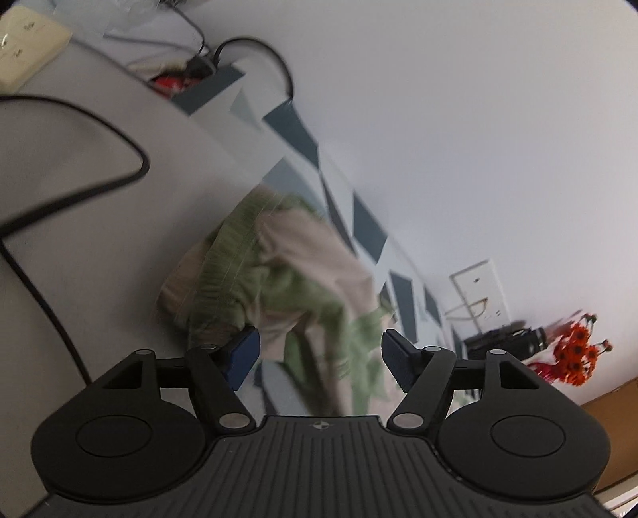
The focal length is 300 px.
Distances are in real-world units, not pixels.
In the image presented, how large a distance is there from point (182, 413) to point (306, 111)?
42.7cm

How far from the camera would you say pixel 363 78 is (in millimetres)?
356

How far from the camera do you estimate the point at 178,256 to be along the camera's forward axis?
0.18 m

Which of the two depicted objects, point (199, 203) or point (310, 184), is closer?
point (199, 203)

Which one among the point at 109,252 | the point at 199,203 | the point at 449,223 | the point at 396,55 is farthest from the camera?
the point at 449,223

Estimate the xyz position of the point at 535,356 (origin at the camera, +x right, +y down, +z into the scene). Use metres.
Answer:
(0.724, 0.319, 0.774)

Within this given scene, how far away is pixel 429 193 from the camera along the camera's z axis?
477 millimetres

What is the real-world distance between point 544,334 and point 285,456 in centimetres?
88.0

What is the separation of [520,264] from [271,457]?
687mm

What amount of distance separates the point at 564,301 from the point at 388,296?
63.0cm

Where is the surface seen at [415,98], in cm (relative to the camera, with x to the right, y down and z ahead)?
(13.7, -23.6, 36.6)

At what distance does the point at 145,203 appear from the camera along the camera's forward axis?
0.17 metres

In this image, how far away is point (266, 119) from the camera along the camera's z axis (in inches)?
13.41

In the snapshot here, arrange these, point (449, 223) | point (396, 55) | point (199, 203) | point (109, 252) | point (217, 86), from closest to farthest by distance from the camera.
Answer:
point (109, 252), point (199, 203), point (217, 86), point (396, 55), point (449, 223)

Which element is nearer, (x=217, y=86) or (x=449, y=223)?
(x=217, y=86)

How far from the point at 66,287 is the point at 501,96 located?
52.3 cm

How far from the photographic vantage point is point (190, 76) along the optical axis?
26.0 centimetres

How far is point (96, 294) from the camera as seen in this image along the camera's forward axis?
4.81 inches

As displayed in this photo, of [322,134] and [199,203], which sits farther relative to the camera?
[322,134]

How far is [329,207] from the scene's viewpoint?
0.38m

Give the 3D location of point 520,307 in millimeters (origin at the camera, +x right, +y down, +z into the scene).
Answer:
(537, 122, 663)

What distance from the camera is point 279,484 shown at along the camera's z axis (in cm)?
4.3

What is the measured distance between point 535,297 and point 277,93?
0.76 meters
